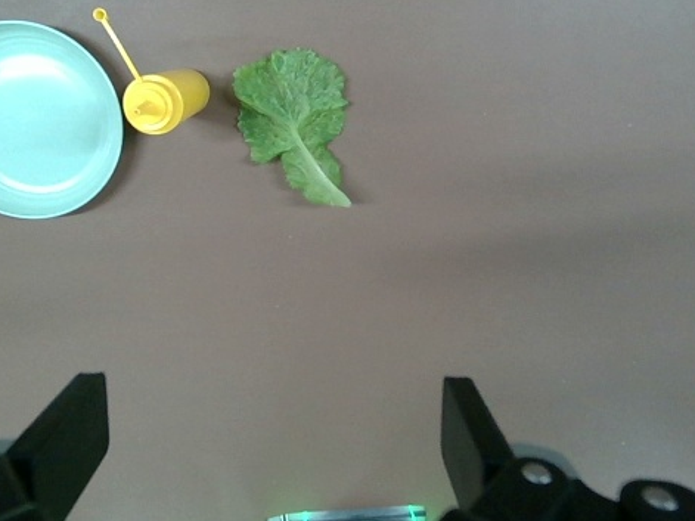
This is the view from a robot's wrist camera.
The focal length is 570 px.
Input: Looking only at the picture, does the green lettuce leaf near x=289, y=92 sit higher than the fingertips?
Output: Yes
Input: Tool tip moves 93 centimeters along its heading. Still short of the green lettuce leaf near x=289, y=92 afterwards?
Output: No
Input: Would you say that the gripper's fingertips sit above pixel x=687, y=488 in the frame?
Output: Yes
